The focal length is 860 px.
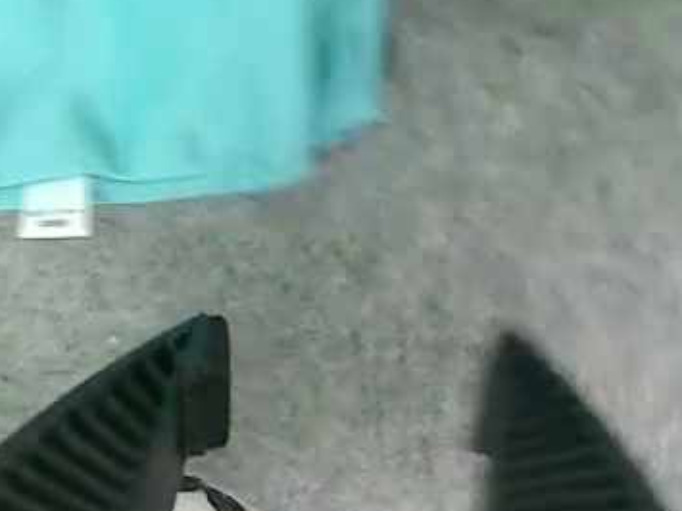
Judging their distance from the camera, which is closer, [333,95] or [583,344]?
[333,95]

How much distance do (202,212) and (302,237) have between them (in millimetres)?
28

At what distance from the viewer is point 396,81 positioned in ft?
0.72

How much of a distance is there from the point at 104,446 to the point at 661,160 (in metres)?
0.18

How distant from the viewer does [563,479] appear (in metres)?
0.10

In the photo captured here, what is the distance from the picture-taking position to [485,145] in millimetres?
227

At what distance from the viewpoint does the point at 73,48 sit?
18.9 cm

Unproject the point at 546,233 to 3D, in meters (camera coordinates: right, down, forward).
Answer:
(0.055, -0.006, 0.238)

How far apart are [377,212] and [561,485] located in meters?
0.14

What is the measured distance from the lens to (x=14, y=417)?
0.24m

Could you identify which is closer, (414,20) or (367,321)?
(414,20)

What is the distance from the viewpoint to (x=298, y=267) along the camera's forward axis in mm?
235

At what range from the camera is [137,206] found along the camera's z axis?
225 millimetres

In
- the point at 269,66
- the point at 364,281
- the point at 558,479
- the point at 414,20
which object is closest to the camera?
the point at 558,479

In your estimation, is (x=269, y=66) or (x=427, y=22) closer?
(x=269, y=66)

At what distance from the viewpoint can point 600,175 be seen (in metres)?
0.23

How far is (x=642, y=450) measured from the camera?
0.27 meters

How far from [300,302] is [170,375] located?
0.405 ft

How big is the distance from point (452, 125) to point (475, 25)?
2.6cm

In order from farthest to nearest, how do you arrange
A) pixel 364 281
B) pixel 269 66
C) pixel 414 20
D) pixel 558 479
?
1. pixel 364 281
2. pixel 414 20
3. pixel 269 66
4. pixel 558 479

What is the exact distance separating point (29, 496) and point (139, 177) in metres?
0.12

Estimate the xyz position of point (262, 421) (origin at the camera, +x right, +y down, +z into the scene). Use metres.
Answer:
(-0.023, 0.048, 0.251)

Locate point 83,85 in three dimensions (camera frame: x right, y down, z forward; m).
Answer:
(-0.059, -0.039, 0.192)
